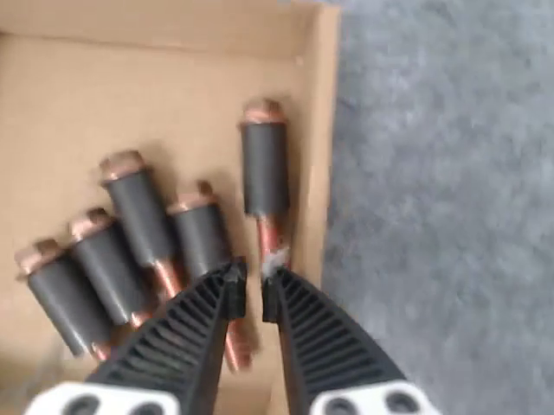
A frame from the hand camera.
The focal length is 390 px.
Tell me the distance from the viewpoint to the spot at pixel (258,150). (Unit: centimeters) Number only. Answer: 17.0
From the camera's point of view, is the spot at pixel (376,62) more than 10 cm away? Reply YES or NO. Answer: YES.
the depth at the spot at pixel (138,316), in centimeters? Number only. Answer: 16.4
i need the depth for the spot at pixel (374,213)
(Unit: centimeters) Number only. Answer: 19.0
